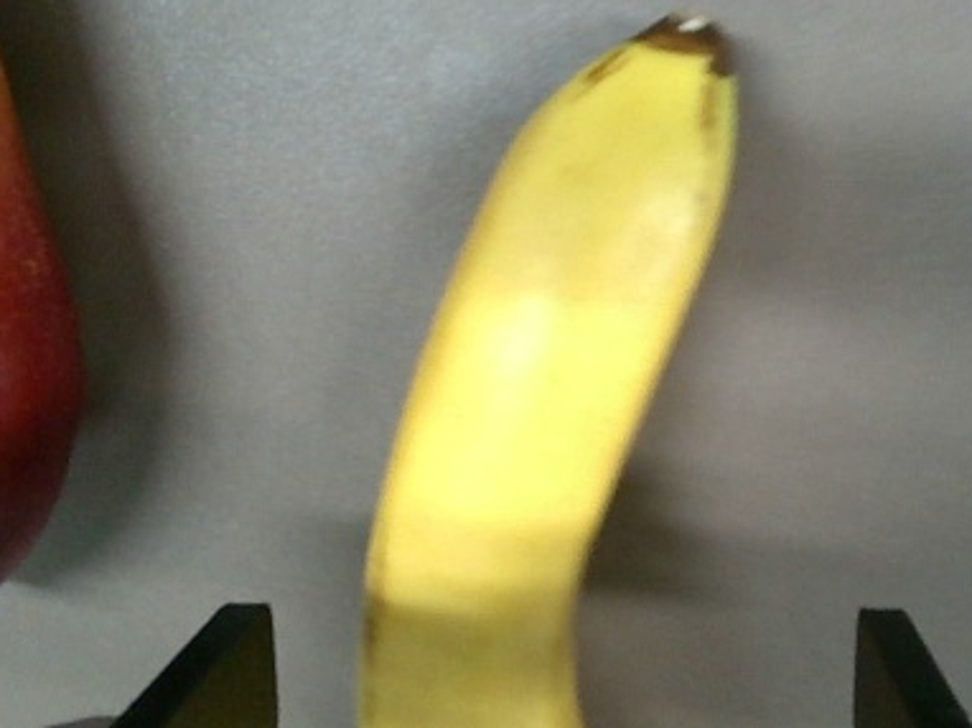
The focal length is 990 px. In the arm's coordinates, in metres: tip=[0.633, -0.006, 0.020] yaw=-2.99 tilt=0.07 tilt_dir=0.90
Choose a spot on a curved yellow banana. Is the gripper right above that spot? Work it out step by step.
Curved yellow banana: pixel (527, 484)
Going straight down, the gripper lands at: (564, 661)
Offset right in the picture ≈ -0.003 m
Offset up in the picture ≈ 0.034 m
Picture right, in the arm's axes = (cos(yaw), sin(yaw)) = (cos(-2.99), sin(-2.99)) = (-0.989, -0.151)
Picture up, in the arm's axes = (-sin(yaw), cos(yaw)) = (0.151, -0.989)
Move = offset right · picture right + offset up · picture up = -0.003 · (-0.989, -0.151) + 0.034 · (0.151, -0.989) = (0.008, -0.033) m
Target = tip + move = (0.633, -0.006) + (0.008, -0.033) = (0.641, -0.039) m
Distance to move = √(0.008² + (-0.033)²) = 0.034 m
Lined up (within 0.02 m)? 0.034 ≥ 0.02, so no
